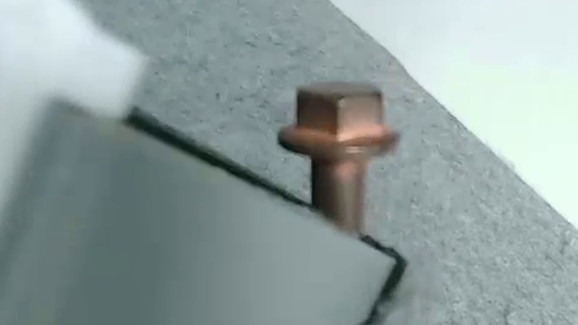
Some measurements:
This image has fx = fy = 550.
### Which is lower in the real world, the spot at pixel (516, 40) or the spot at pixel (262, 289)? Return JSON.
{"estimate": "spot at pixel (516, 40)"}

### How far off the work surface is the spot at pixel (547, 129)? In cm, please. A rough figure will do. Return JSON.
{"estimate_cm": 4}

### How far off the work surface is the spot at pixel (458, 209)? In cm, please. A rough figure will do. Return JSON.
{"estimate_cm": 0}

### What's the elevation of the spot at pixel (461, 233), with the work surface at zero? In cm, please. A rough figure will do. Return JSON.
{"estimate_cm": 0}

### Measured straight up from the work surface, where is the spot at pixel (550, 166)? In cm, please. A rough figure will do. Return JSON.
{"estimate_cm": 2}

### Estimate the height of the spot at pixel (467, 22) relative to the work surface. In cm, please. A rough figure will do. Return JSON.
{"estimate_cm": 6}

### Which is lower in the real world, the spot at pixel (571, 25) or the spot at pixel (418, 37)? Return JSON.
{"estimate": "spot at pixel (418, 37)"}

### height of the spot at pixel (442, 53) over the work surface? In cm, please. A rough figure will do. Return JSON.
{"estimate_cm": 3}

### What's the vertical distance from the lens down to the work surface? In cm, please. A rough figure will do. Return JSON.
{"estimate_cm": 18}

